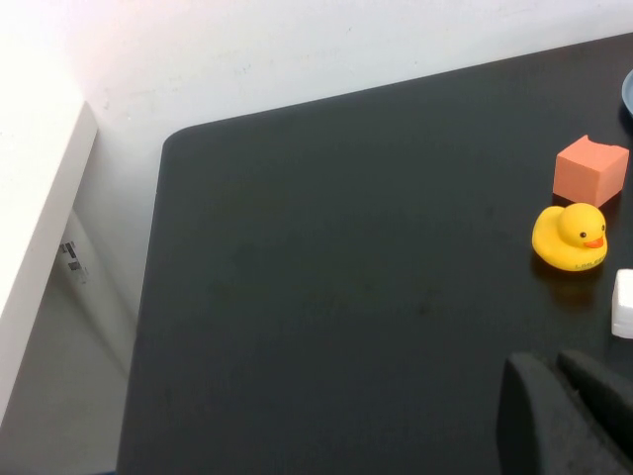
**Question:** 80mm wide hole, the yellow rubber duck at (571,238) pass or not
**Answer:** Yep

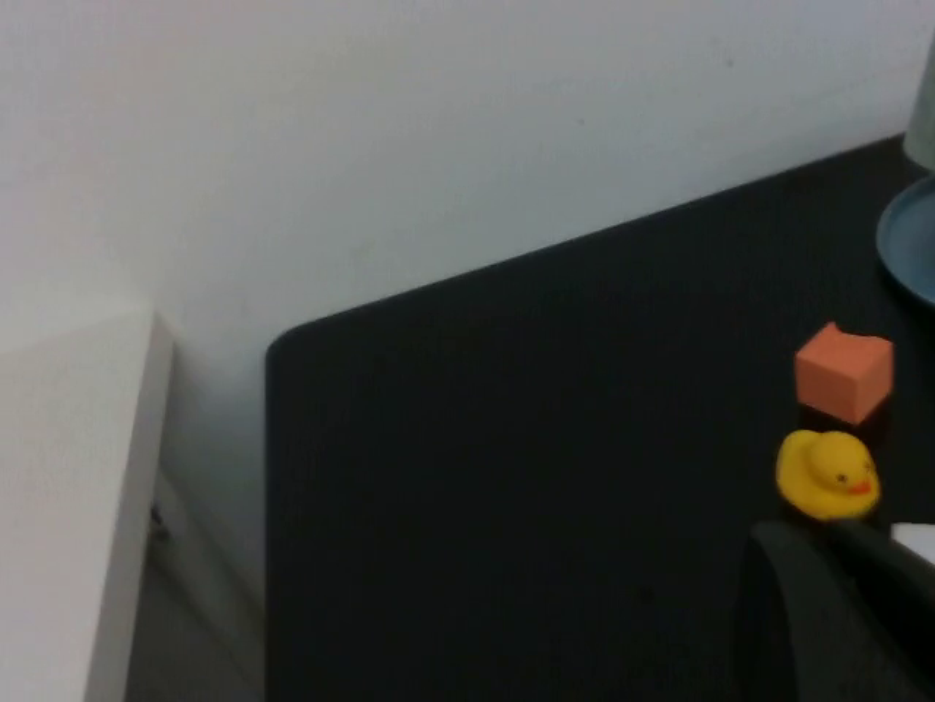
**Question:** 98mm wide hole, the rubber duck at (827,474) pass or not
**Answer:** Yep

